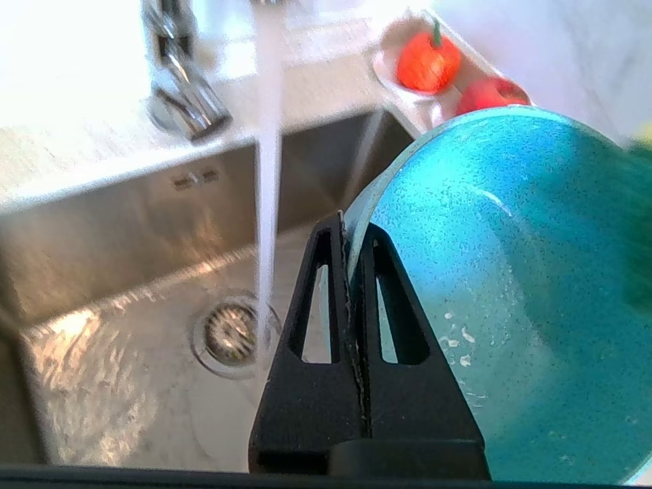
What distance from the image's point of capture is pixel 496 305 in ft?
0.539

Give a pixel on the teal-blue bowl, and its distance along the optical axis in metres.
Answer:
[532, 271], 0.165 metres

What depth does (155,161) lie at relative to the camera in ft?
1.368

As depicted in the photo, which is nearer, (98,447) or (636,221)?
(636,221)

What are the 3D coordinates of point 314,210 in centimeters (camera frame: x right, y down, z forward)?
(-1.7, -4.8, 64.1)

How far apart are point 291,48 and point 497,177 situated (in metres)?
0.417

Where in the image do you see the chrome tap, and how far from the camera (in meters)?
[183,81], 0.361 meters

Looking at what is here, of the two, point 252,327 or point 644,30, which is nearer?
point 644,30

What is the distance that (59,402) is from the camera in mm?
477

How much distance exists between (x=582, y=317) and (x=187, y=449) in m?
0.448

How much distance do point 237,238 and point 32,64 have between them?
0.298 meters

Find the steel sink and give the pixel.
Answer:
[104, 225]

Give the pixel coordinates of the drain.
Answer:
(229, 333)

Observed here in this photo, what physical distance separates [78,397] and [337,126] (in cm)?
42.9

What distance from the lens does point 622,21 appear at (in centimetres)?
40.6

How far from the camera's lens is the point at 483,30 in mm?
520

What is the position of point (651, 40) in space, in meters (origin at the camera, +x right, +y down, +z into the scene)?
(0.277, -0.174, 0.393)

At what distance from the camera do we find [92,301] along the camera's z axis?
528mm

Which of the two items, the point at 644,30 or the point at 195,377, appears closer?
the point at 644,30

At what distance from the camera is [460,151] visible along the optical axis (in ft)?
0.491

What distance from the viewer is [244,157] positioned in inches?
18.66
